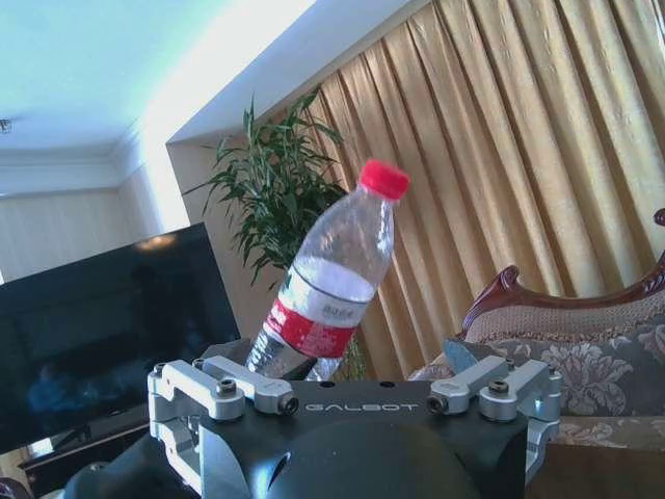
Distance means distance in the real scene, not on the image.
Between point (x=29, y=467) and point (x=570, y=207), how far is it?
311.0 centimeters.
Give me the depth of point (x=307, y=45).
214.0 centimeters.
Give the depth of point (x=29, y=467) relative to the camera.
214.4 centimeters.
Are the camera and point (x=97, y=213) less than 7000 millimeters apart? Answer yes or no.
Yes.
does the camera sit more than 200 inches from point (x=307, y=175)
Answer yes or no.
No.
